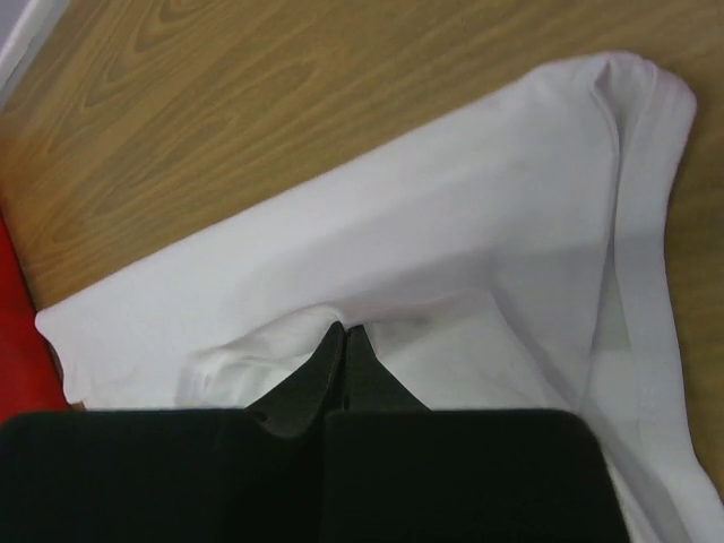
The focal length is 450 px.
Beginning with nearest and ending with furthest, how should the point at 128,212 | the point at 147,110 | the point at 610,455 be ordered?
the point at 610,455, the point at 147,110, the point at 128,212

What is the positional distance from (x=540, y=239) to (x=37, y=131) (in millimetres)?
458

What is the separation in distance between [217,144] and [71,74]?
7.26 inches

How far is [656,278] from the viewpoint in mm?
146

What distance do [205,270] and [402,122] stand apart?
17.8 centimetres

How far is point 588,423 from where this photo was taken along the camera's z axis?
0.167 meters

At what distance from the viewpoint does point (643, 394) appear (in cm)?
15.6

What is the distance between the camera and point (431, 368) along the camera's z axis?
0.656 ft

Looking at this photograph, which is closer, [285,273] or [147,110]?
[285,273]

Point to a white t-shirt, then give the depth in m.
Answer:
[453,226], 0.185 m

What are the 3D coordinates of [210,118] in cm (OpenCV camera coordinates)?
(-9.1, -9.2, 26.0)

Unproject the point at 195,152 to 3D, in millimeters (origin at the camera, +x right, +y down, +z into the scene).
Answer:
(-106, -76, 276)

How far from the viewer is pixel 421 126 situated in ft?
0.602

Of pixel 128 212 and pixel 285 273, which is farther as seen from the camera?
pixel 128 212

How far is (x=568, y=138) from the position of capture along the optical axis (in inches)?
5.99

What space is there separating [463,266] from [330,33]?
0.120 m

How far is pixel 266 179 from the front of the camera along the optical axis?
0.244 metres

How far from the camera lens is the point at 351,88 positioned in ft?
0.653
